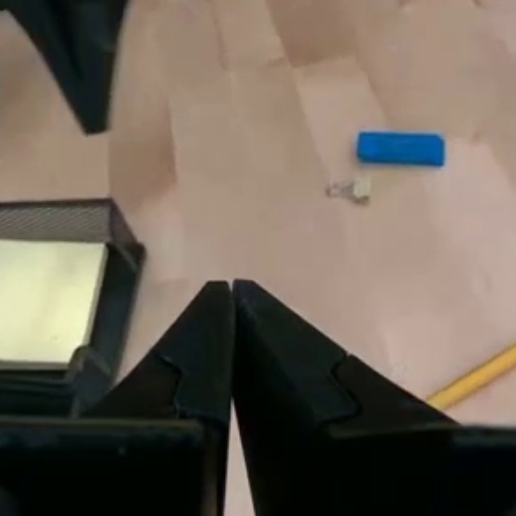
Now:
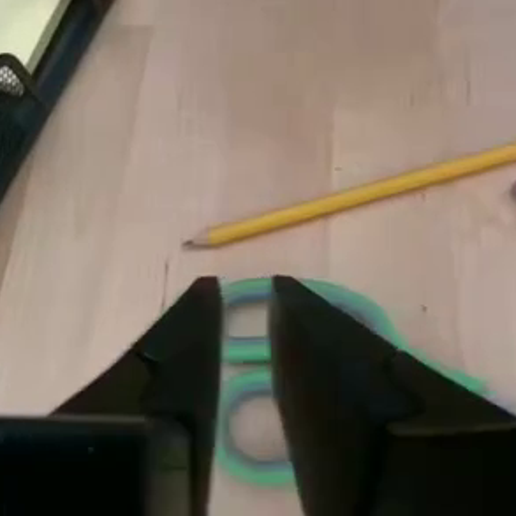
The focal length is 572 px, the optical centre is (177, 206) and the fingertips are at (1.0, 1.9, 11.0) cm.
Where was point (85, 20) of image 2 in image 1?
[125, 283]
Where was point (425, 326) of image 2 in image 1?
out of view
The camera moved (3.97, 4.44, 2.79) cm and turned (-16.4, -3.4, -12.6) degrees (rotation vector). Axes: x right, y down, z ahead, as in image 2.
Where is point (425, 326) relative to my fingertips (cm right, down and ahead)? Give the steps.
Match in image 1: out of view, so can't triangulate
Estimated depth ≈ 21.3 cm
Right of the camera = (x − centre x) × depth ÷ focal length = (425 − 177) × 21.3 ÷ 572 = 9.2 cm
Down from the camera = (y − centre y) × depth ÷ focal length = (326 − 206) × 21.3 ÷ 572 = 4.5 cm
Offset = (right, down, depth) − fingertips = (9.2, 4.5, 21.3) − (1.0, 1.9, 11.0) = (8.2, 2.6, 10.3) cm
Between the fingers? no
